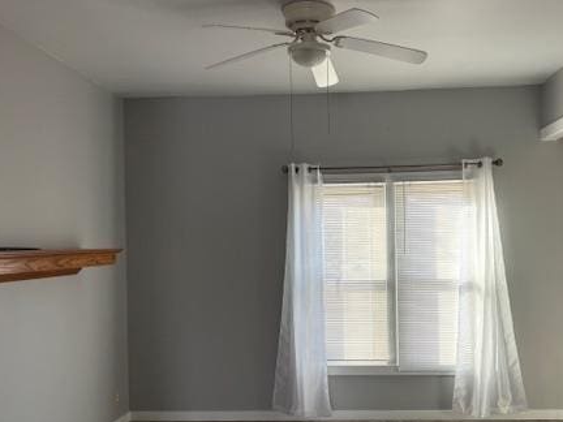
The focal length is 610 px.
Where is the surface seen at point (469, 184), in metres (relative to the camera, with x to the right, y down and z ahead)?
(1.47, -0.21, 4.71)

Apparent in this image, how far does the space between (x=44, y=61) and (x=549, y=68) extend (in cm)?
339

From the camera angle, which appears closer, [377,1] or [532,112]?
[377,1]

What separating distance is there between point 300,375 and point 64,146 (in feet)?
7.81

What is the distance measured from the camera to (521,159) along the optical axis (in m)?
4.79

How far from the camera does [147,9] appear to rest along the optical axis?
10.7ft

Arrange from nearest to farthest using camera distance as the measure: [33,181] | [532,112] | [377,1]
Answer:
[377,1] → [33,181] → [532,112]

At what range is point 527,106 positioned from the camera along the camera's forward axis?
4818 millimetres

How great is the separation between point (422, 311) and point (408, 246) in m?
0.54

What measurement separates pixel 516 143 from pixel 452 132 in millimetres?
514

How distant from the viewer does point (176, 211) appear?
5.14 m

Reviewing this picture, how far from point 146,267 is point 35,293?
1443 mm

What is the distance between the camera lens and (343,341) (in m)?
4.88

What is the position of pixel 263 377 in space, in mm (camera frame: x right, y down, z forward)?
(-143, 1363, 4969)

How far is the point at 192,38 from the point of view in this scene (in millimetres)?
3699

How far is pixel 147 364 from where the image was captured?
510 cm

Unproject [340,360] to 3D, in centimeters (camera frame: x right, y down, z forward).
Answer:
(48, 121, 488)

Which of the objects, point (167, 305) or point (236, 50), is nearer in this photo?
point (236, 50)

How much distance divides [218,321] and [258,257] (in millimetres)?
624

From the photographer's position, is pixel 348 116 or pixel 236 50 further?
pixel 348 116

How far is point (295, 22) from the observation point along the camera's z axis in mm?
3158

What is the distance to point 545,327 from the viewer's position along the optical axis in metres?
4.69

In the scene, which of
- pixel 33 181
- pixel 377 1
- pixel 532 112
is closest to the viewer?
pixel 377 1
